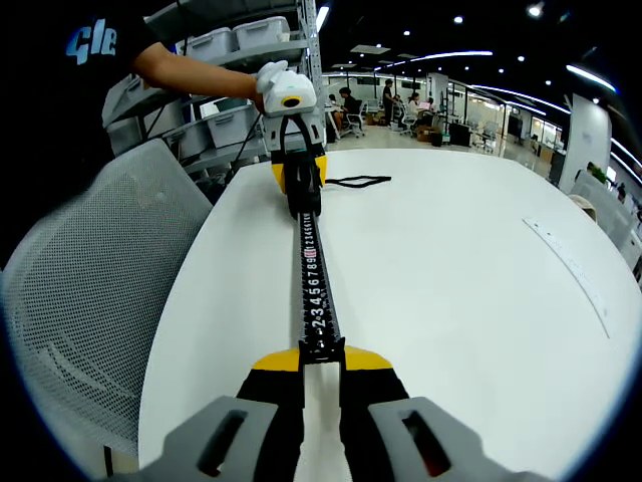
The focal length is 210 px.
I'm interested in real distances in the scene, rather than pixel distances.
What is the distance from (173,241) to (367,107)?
5877mm

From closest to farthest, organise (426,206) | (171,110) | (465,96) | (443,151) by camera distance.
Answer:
(426,206), (443,151), (171,110), (465,96)

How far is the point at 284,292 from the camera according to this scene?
0.659 feet

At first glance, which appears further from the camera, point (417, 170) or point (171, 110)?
point (171, 110)

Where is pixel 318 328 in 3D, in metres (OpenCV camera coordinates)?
(-0.003, 0.050, 0.125)

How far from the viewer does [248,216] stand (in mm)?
324

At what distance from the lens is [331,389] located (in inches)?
4.99

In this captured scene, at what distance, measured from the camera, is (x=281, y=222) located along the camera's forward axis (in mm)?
300

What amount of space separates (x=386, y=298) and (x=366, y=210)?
16.1 cm

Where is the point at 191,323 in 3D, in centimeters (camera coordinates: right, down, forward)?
(-13.2, 7.5, 17.2)

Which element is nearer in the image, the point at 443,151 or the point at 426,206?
the point at 426,206

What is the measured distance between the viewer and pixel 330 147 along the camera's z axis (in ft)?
11.63

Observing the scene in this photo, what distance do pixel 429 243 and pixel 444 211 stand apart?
9.9cm

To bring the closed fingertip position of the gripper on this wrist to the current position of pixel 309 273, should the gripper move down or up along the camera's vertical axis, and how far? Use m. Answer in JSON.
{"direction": "up", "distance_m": 0.041}

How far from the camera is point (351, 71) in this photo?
442.7 centimetres

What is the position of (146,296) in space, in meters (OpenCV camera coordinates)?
(-0.241, 0.066, 0.209)

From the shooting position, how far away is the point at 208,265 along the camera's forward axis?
24.0 cm

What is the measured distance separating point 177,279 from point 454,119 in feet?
18.96

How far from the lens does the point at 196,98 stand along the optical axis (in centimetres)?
149.6

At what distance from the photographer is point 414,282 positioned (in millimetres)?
196

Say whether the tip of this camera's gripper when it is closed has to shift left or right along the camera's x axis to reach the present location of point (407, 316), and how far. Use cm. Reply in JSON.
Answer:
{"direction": "right", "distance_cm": 6.9}

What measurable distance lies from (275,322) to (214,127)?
1.33m

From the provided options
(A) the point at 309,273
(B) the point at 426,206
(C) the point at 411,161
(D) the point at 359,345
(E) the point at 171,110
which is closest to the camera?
(D) the point at 359,345

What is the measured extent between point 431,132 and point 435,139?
0.18 m

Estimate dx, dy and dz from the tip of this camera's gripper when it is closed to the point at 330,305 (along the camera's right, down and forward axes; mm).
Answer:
(1, -22, 18)

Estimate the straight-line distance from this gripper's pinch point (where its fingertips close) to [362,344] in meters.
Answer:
0.04

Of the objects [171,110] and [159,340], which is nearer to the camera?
[159,340]
